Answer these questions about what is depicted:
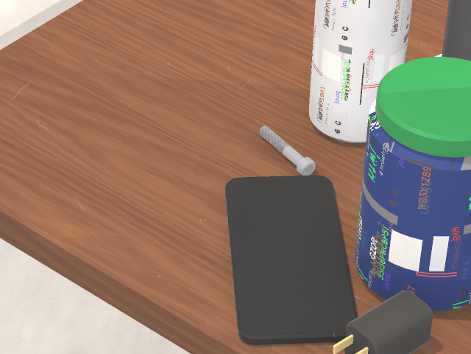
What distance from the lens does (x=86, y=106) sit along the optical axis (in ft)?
3.401

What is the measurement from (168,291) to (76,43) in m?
0.286

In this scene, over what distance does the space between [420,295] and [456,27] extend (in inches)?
7.67

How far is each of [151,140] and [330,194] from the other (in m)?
0.140

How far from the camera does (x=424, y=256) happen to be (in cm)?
84.3

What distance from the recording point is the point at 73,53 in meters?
1.089

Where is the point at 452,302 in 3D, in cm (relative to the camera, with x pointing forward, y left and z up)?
(86.7, -13.3, -7.6)

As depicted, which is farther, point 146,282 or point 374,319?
point 146,282

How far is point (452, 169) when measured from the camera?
80.0 centimetres

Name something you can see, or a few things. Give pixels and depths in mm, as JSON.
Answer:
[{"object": "phone", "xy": [288, 260], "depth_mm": 900}]

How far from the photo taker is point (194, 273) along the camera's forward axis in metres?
0.902

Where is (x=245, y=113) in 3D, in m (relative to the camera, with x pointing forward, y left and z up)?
(1.034, -0.007, 0.046)

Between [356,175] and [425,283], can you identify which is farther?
[356,175]

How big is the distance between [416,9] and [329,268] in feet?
1.075

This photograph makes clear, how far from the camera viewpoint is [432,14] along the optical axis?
3.740 ft

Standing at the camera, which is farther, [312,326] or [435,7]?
[435,7]

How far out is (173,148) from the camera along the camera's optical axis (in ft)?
3.281

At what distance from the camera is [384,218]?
0.843m
